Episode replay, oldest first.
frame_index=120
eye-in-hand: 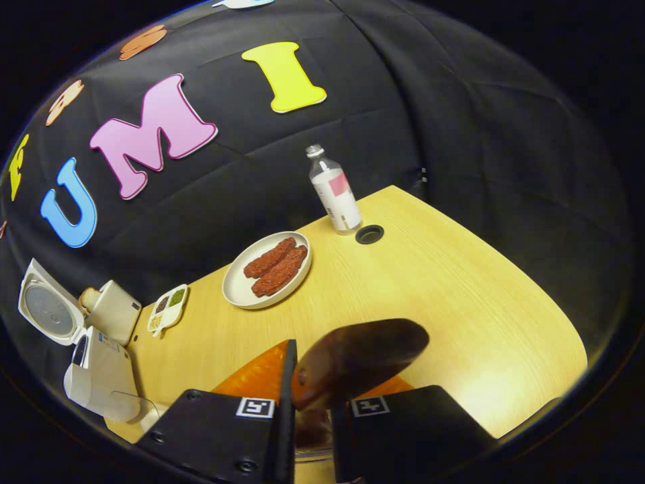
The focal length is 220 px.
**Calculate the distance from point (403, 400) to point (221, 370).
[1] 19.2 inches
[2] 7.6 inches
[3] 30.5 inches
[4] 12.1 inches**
[4]

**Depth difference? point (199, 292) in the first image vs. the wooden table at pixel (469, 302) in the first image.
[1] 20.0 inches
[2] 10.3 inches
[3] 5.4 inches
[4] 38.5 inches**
[2]

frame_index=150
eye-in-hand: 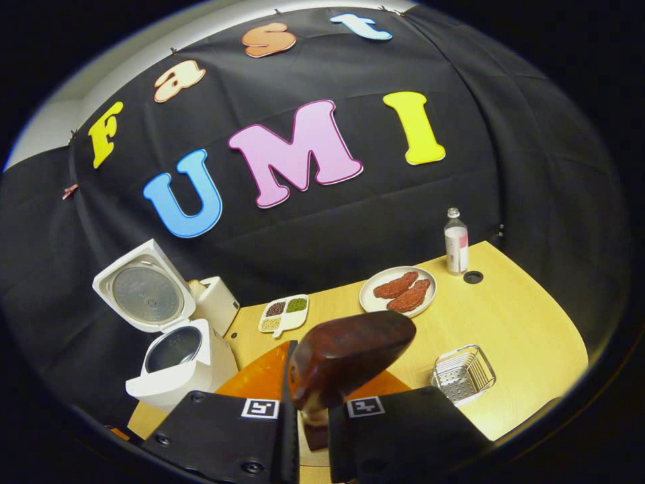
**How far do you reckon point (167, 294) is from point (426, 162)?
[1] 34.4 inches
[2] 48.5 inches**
[1]

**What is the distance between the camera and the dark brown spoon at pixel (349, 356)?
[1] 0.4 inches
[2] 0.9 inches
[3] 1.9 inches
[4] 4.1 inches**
[3]

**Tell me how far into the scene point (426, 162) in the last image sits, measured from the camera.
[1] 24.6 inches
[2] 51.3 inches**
[1]

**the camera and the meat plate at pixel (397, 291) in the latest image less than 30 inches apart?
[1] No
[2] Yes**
[2]

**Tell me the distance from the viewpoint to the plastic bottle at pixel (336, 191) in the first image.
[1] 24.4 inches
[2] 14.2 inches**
[2]

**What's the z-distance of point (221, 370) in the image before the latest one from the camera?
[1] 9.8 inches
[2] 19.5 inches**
[1]

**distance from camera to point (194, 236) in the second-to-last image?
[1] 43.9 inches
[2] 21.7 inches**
[2]

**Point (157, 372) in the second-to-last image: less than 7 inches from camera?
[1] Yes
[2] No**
[2]

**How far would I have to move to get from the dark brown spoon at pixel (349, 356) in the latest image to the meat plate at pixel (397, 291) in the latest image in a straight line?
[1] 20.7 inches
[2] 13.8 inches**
[1]

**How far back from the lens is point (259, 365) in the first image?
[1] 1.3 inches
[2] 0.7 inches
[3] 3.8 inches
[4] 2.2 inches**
[3]

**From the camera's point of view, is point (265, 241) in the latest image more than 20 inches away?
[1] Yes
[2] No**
[1]

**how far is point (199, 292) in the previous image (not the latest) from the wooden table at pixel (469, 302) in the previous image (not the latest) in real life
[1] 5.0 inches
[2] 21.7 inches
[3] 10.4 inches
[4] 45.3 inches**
[2]

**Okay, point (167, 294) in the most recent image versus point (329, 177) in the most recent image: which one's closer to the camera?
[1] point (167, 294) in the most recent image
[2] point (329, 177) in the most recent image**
[1]

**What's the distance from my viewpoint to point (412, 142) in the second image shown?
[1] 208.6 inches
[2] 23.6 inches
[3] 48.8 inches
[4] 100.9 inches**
[2]

